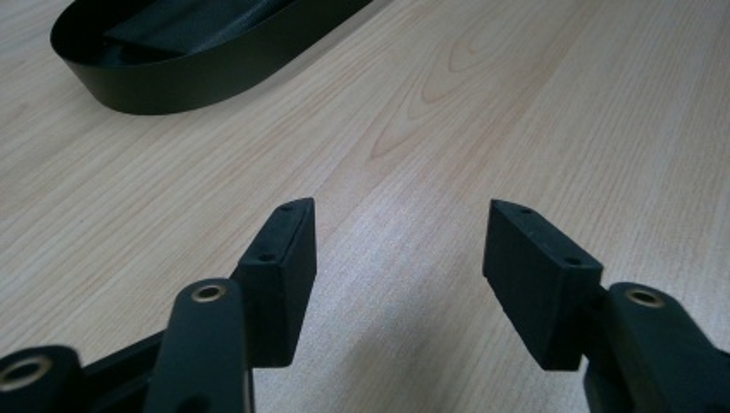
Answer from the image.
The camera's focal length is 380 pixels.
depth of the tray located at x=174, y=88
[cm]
Depth: 20.0 centimetres.
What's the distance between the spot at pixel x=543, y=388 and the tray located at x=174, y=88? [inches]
I get 8.4 inches.
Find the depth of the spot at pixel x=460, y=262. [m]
Somewhere near 0.137 metres.
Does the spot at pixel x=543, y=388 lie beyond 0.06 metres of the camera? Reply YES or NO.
YES
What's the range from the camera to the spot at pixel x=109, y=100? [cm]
Roughly 21.4 centimetres.
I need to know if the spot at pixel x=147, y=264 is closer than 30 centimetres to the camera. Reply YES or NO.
YES
